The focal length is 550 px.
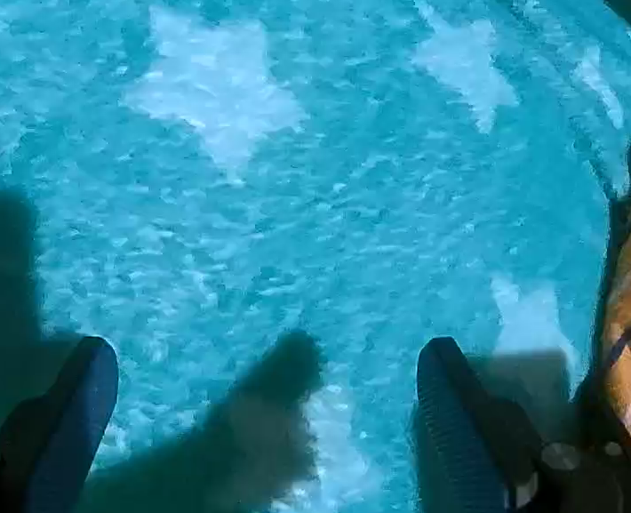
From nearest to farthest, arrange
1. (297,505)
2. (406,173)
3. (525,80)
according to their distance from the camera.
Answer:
1. (297,505)
2. (406,173)
3. (525,80)

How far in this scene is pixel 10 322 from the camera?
0.395ft

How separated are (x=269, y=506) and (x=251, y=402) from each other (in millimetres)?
32

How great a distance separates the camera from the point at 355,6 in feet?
0.612

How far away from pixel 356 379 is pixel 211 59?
4.21 inches

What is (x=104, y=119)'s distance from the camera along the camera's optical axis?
139 mm

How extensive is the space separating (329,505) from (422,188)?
10.9 centimetres

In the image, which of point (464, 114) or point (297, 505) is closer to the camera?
point (297, 505)

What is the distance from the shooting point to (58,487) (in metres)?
0.078

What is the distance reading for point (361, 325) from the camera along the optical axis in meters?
0.169

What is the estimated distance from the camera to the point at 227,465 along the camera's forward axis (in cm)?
14.2

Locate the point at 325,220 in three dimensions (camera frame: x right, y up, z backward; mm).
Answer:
(3, 11, -168)

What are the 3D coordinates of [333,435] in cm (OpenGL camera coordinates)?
(0.6, -5.4, -15.9)

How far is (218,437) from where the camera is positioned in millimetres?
143

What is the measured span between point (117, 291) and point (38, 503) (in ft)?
0.237

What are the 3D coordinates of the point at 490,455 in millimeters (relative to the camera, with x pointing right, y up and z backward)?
(29, -33, -83)

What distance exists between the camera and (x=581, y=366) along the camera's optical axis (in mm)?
220

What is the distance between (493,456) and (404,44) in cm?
16.0

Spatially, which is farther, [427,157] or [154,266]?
[427,157]

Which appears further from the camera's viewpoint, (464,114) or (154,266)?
(464,114)

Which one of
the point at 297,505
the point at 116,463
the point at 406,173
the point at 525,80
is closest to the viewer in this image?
the point at 116,463

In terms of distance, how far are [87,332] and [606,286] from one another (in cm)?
22.4

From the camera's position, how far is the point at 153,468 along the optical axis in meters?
0.133
